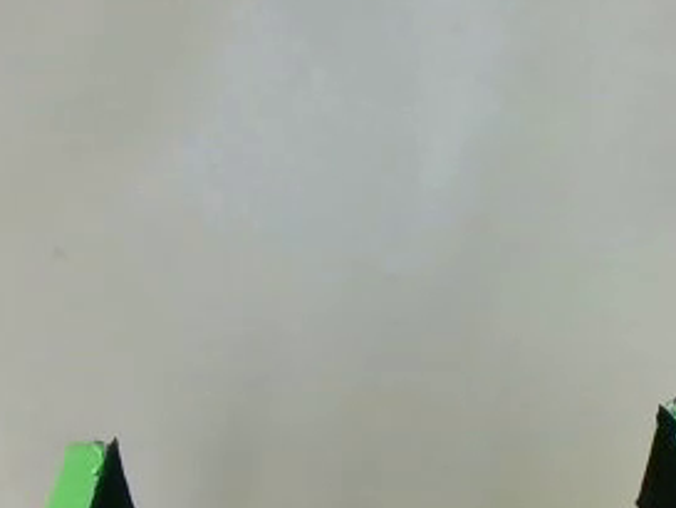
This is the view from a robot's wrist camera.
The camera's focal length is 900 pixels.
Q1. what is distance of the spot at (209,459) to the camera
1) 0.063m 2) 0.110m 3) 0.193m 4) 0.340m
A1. 4)

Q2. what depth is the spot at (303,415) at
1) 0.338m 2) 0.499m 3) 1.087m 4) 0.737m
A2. 1)

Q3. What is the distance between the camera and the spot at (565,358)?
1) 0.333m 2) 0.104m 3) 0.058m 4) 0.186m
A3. 1)

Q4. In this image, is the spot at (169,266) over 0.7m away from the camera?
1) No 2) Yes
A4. 1)

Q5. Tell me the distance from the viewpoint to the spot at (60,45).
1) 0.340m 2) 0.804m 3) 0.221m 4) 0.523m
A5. 1)

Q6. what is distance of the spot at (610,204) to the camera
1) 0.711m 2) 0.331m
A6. 2)

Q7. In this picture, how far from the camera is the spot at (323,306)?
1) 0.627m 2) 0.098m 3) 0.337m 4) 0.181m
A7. 3)

